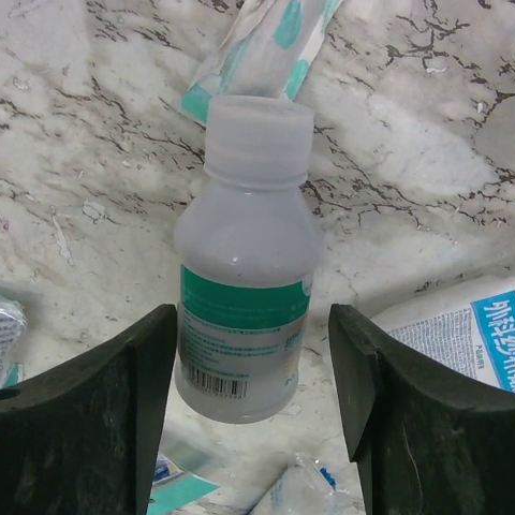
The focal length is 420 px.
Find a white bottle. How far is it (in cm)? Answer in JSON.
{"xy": [247, 236], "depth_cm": 11.4}
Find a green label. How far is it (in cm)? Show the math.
Location: (221, 305)
Opposite edges: (181, 294), (306, 310)
Size in pixels = sqrt((306 - 181)^2 + (310 - 294)^2) = 126 px
Actual size ≈ 3.8 cm
Distance from the camera = focal length * actual size / size in pixels = 420 * 3.8 / 126 = 12.7 cm
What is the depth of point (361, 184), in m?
0.15
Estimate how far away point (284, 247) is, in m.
0.12
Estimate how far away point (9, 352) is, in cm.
15.8
